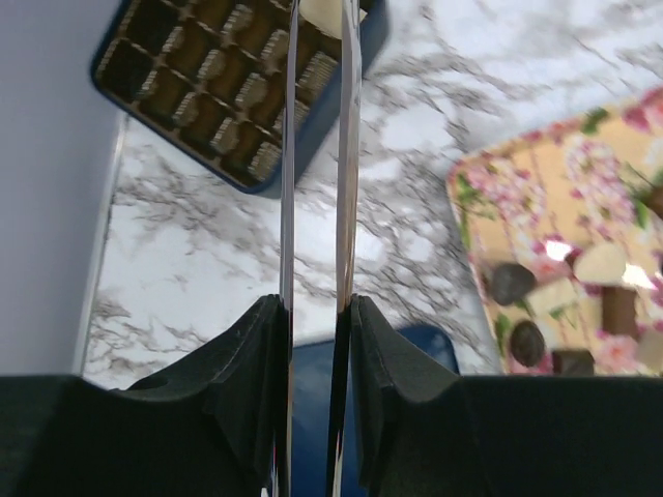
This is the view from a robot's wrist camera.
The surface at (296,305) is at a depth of 36.1 cm.
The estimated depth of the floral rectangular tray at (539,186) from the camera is 31.3 cm.
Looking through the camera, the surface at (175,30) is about 32.6 cm away.
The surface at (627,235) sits 30.2 cm from the camera.
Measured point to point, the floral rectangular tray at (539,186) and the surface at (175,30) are 31.6 cm apart.
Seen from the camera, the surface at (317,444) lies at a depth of 36.1 cm.
